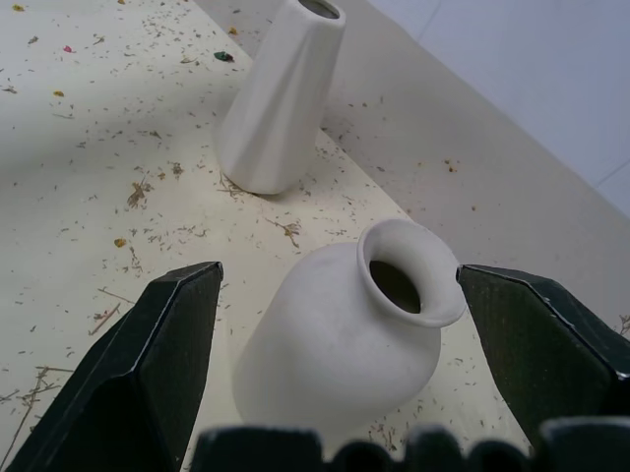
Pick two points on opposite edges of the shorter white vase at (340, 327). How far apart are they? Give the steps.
Real span ≈ 6.9 cm
Endpoints: (278, 292), (429, 378)
Span in the image = √((429 − 278)² + (378 − 292)²) = 174 px
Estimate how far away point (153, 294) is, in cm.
7.6
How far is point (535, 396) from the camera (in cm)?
7.4
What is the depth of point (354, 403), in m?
0.143
